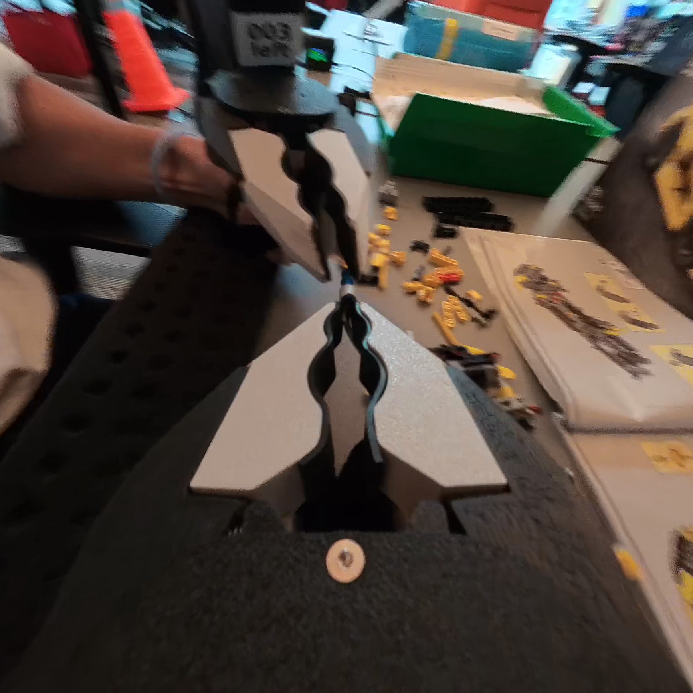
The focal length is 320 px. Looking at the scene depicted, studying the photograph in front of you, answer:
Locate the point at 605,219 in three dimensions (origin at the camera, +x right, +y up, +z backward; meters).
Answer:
(0.346, 0.170, -0.419)

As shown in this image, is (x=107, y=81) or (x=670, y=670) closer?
(x=670, y=670)

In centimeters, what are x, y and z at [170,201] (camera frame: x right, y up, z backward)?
(-17.1, 14.2, -31.4)

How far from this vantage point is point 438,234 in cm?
37.5

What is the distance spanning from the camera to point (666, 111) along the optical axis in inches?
13.83

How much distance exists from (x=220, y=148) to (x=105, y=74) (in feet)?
1.657

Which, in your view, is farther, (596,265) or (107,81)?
(107,81)

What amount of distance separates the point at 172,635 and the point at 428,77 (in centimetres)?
68.7

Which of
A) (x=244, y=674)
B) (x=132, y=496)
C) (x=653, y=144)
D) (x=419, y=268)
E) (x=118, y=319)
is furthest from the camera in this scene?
(x=653, y=144)

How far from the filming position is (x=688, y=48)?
0.966m

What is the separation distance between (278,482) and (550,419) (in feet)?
0.816

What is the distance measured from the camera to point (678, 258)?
34.1 centimetres

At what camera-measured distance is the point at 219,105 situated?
178mm

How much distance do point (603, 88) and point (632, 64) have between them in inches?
22.69

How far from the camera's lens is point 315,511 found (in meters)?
0.183

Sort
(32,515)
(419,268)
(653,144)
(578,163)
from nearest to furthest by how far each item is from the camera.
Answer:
(32,515), (419,268), (653,144), (578,163)

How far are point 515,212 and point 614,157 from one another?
0.130 meters

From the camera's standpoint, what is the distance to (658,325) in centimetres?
31.7

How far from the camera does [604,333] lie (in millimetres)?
305

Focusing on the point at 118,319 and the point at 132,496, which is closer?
the point at 132,496

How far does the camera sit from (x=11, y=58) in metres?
0.265

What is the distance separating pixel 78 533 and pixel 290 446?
0.141m

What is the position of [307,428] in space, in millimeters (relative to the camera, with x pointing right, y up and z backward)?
(-9, -19, -77)
